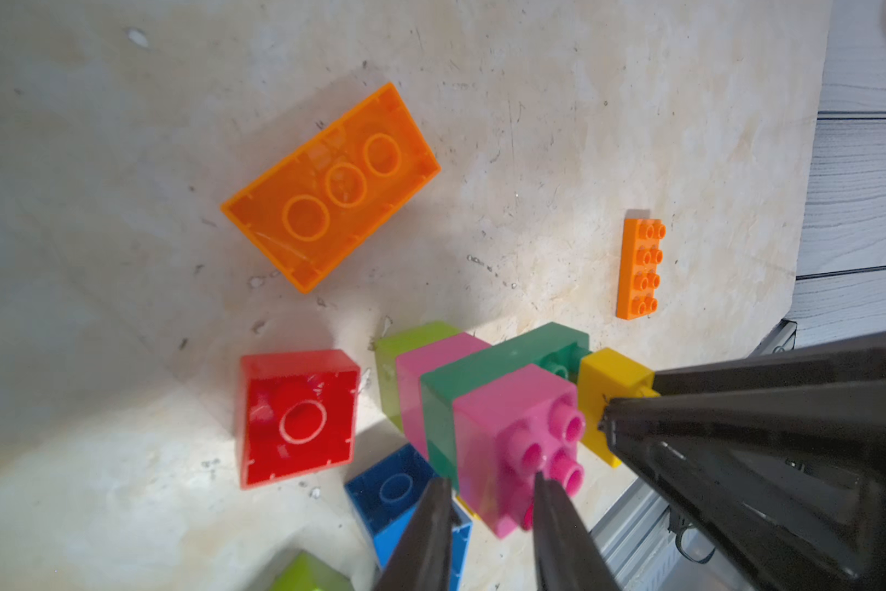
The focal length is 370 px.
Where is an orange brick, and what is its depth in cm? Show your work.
Location: (314, 206)
Endpoints: (261, 251), (418, 130)
Apparent span = sqrt((418 - 261)**2 + (251 - 130)**2) = 198 px
True span ~ 6.1 cm
Distance = focal length * true span / apparent span = 370 * 6.1 / 198 = 11.4 cm
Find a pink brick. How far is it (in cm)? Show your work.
Location: (519, 420)
Endpoints: (457, 467), (583, 433)
Apparent span = sqrt((583 - 457)**2 + (467 - 433)**2) = 131 px
True span ~ 3.5 cm
Distance = focal length * true span / apparent span = 370 * 3.5 / 131 = 9.9 cm
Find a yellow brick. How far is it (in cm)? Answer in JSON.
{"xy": [610, 375], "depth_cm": 11.7}
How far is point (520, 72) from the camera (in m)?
0.167
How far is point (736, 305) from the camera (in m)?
0.403
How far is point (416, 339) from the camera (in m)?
0.140
